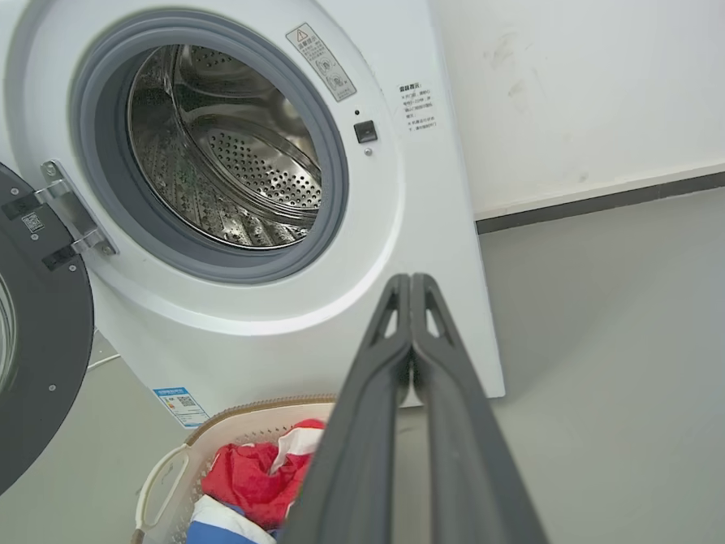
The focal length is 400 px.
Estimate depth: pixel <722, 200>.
89.4cm
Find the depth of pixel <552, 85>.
88.8cm
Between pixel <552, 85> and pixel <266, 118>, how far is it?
65.7cm
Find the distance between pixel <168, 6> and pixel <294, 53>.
13.3cm
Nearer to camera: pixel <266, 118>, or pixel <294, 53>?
pixel <294, 53>
